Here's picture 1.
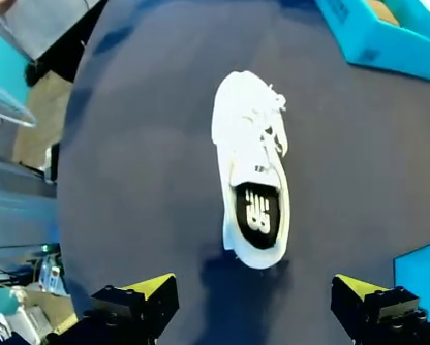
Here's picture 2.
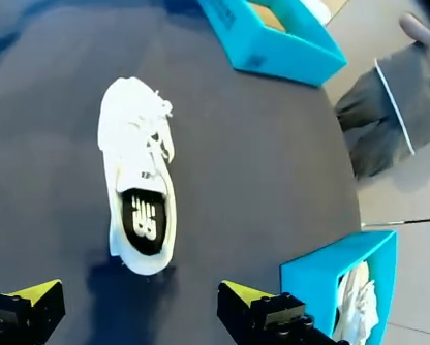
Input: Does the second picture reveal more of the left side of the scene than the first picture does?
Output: no
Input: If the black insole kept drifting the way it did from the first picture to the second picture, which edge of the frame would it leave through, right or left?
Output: left
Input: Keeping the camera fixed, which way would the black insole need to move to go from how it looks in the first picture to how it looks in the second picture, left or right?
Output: left
